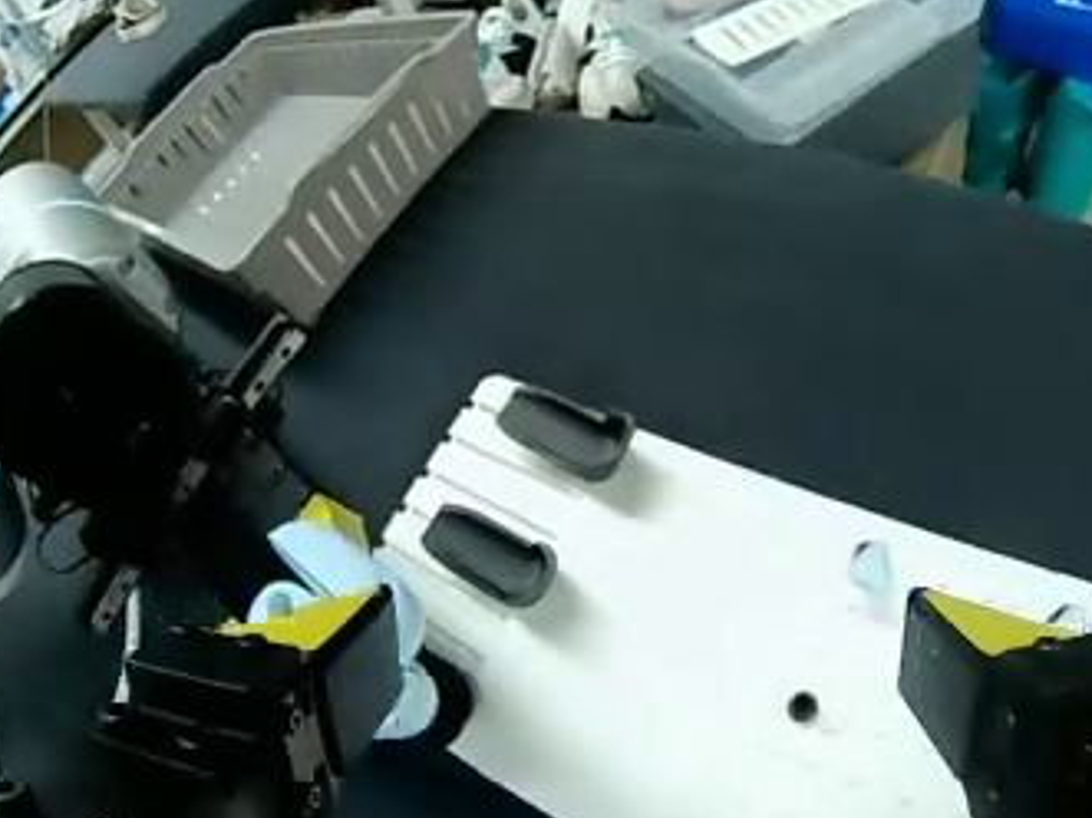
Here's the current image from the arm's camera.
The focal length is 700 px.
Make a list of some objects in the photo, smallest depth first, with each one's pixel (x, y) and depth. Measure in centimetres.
gray plastic basket: [288, 156], 54.9 cm
teal trash bin: [1004, 113], 113.9 cm

